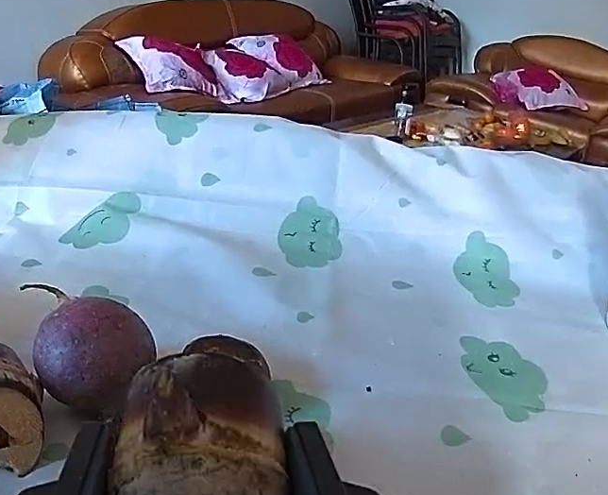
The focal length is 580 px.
[request] How far does pixel (51, 409) lie from the point of view of this shot? Roughly is fine. Tell me briefly.
[reply] Approximately 0.22 metres.
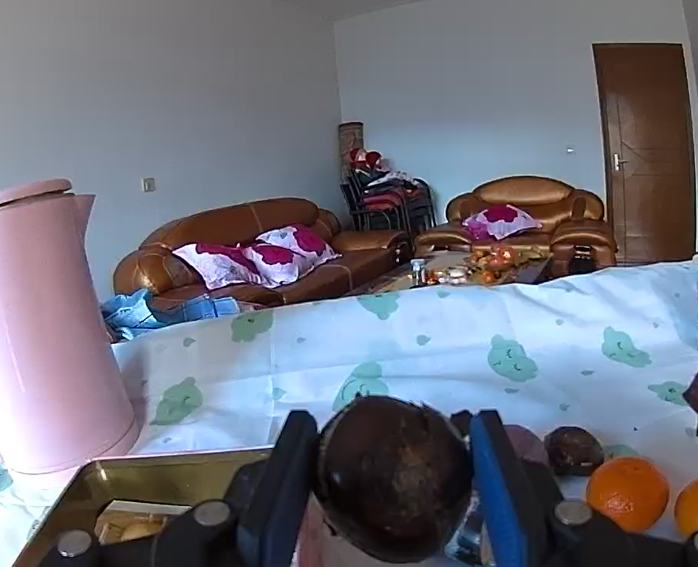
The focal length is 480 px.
[request] How far does pixel (524, 391) lie from the point of view of this shot? Roughly is fine. Tell me briefly.
[reply] Approximately 0.37 metres.
